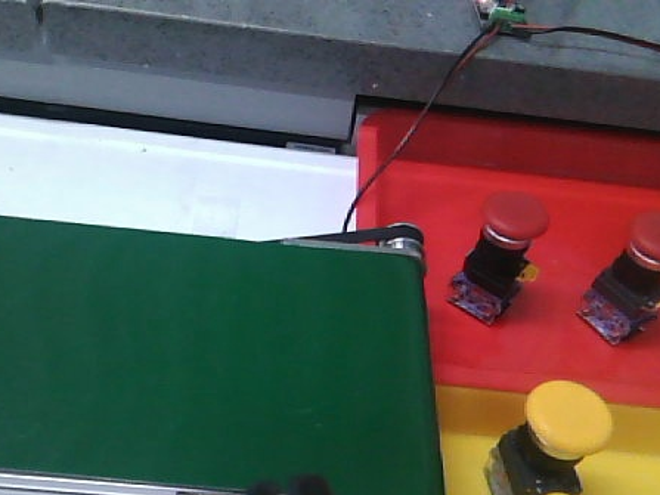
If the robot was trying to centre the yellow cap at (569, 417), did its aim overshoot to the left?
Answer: yes
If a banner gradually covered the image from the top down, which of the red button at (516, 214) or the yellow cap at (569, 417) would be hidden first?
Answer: the red button
